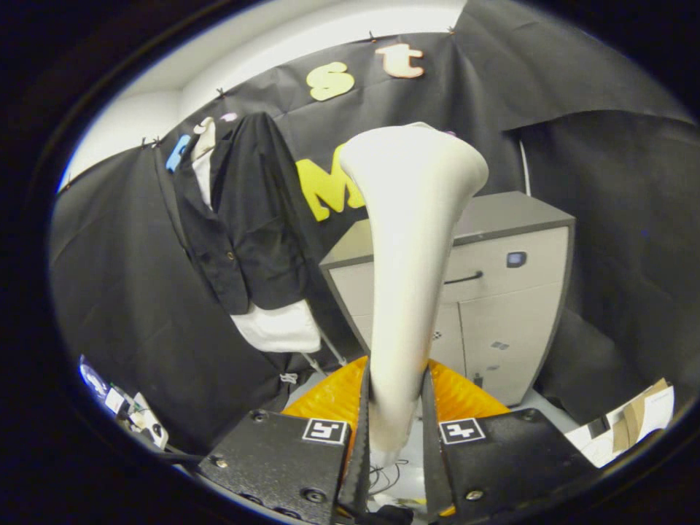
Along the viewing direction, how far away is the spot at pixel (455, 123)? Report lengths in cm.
51.9 centimeters
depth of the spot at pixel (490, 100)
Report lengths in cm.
45.4 centimeters
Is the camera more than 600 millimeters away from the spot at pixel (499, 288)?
no
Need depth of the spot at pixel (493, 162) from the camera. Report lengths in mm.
544 millimeters
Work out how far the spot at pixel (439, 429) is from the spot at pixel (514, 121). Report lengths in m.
0.851 meters
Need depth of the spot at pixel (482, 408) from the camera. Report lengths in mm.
66 millimeters
